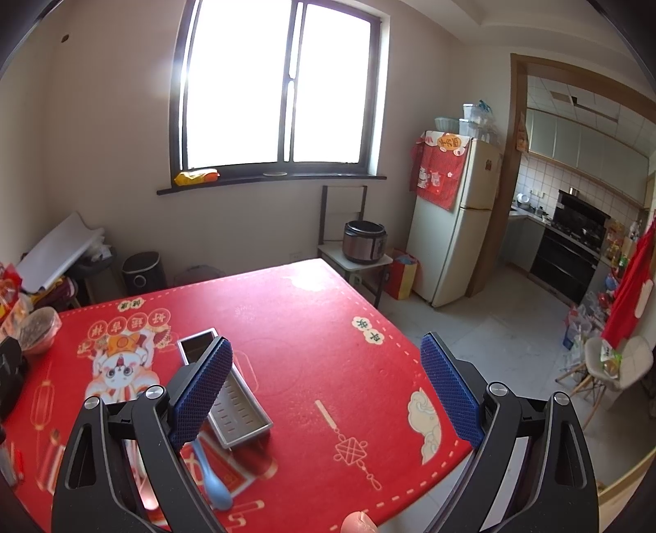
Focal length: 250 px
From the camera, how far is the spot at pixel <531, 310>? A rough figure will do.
196 cm

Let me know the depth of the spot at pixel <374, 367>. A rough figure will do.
53 cm

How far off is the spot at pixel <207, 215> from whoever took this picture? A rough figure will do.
132 cm

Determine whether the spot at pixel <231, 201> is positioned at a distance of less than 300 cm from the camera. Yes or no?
yes

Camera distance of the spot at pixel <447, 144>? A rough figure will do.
147 cm

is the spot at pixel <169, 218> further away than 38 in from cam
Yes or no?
yes

